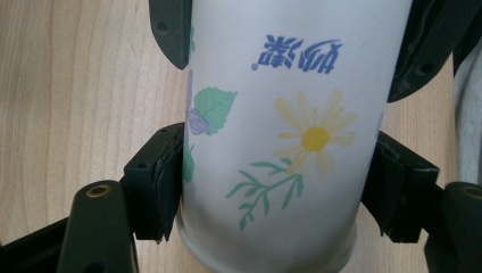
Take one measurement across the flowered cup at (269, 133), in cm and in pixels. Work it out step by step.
Actual span ~ 4.3 cm
Edge pixels: (186, 127), (376, 141)
Span in the image = sqrt((376 - 186)**2 + (141 - 127)**2) = 191 px
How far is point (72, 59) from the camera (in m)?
0.140
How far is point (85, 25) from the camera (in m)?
0.142
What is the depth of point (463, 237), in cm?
4.3
